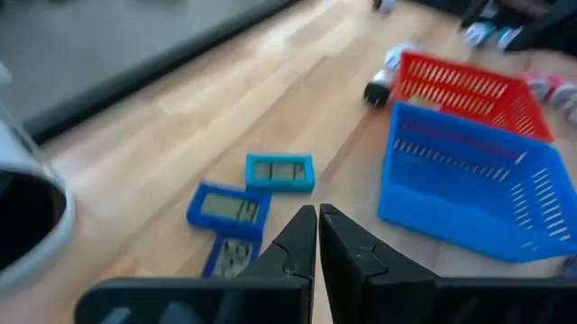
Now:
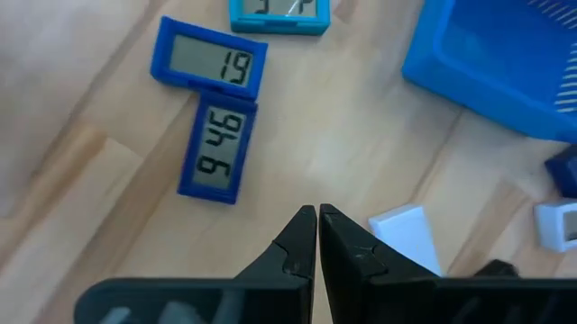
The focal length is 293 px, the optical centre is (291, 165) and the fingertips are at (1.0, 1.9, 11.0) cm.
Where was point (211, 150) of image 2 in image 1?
[222, 270]
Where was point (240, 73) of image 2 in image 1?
[250, 214]
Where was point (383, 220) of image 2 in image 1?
out of view
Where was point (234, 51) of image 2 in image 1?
[247, 201]
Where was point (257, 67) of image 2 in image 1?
[263, 210]
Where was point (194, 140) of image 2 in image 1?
[210, 262]
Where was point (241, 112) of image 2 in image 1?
[249, 240]
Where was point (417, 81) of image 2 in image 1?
[393, 219]
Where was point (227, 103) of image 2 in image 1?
[239, 234]
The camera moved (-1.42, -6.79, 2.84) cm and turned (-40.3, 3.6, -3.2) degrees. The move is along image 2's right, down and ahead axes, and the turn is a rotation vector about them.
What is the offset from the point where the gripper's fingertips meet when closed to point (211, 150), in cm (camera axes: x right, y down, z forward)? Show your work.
Match in image 1: (222, 270)
Lens distortion: small
Without the rotation = (222, 270) rotated by (40.3, -3.6, 3.2) degrees = (201, 50)
Disparity in y = 50 - 150 = -100 px
Pixels from centre = 50 - 165 = -115 px
Depth = (focal length · move down - pixels from centre · move ahead) / disparity = (293 · (-6.79) - (-115) · 2.84) / (-100) = (-1989.47 - (-326.6)) / (-100) = -1662.87 / (-100) = 16.6 cm
Right of the camera = (x - centre x) · depth / focal length = (211 - 291) · 16.6 / 293 = -4.5 cm
Down from the camera = (y - centre y) · depth / focal length = (150 - 165) · 16.6 / 293 = -0.8 cm
From the fingertips = (right, down, depth) - fingertips = (-4.5, -0.8, 16.6) - (1.0, 1.9, 11.0) = (-5.5, -2.7, 5.6) cm
Between the fingers? no
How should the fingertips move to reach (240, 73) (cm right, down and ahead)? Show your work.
Match in image 1: (250, 214)
Lens distortion: small
Without the rotation = (250, 214) rotated by (40.3, -3.6, 3.2) degrees = (226, -14)
Disparity in y = -14 - 73 = -87 px
Pixels from centre = -14 - 165 = -179 px
Depth = (focal length · move down - pixels from centre · move ahead) / disparity = (293 · (-6.79) - (-179) · 2.84) / (-87) = (-1989.47 - (-508.36)) / (-87) = -1481.11 / (-87) = 17.0 cm
Right of the camera = (x - centre x) · depth / focal length = (240 - 291) · 17.0 / 293 = -3.0 cm
Down from the camera = (y - centre y) · depth / focal length = (73 - 165) · 17.0 / 293 = -5.3 cm
From the fingertips = (right, down, depth) - fingertips = (-3.0, -5.3, 17.0) - (1.0, 1.9, 11.0) = (-4.0, -7.2, 6.0) cm
Between the fingers? no
